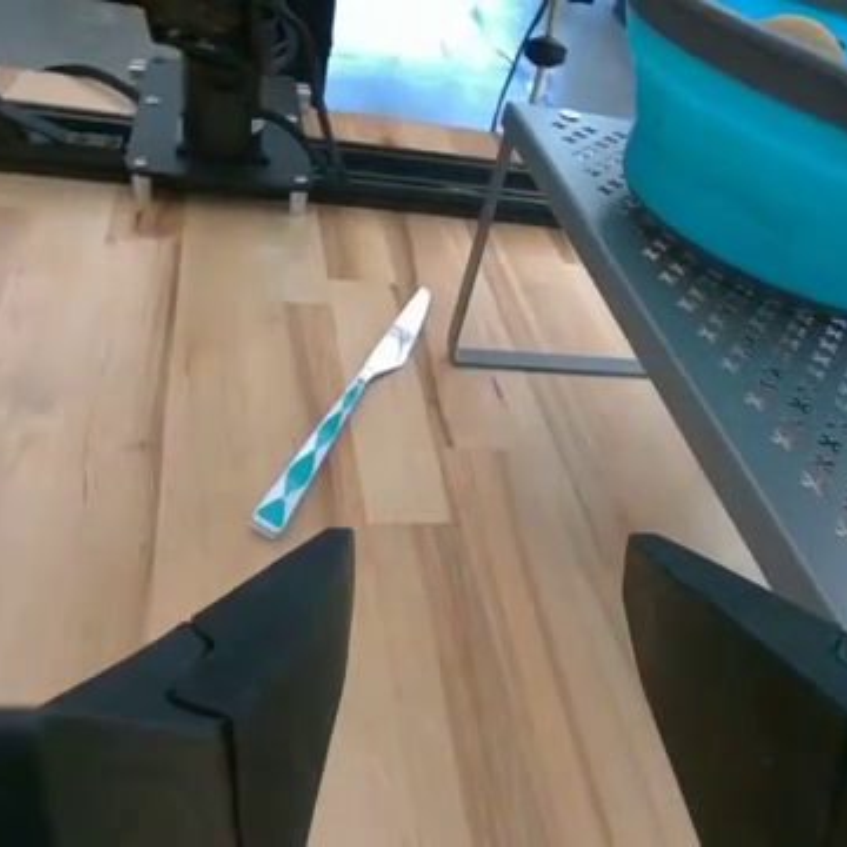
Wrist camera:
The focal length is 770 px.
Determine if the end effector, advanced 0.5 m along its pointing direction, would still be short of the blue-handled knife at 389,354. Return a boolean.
False
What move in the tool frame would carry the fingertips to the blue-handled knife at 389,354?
The gripper should go 3.8 cm left, 6.1 cm down and 34.0 cm forward.
